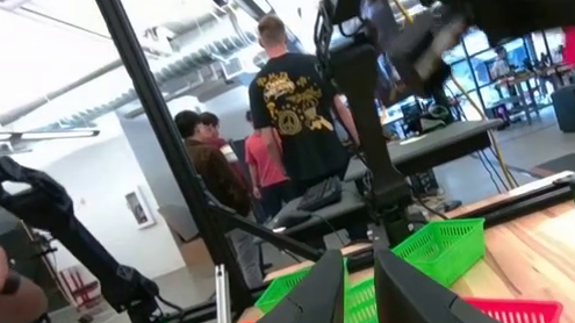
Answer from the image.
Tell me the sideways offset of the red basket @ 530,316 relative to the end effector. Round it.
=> Estimate: 7 in to the right.
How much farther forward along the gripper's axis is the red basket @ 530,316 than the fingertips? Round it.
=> Around 8 in to go.
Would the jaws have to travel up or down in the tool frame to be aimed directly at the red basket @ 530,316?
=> You'd move down.
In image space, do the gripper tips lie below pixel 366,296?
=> No.
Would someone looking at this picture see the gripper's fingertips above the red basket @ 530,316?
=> Yes.
